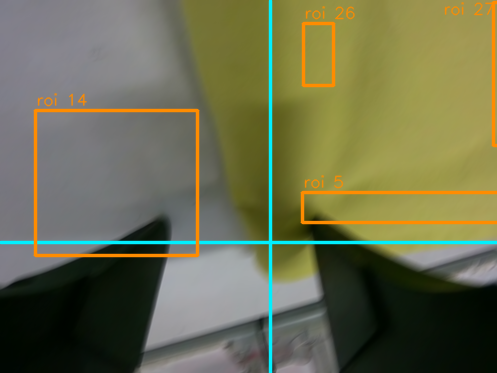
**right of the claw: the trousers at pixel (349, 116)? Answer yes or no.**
Yes.

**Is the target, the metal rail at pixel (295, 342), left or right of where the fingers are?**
Right.

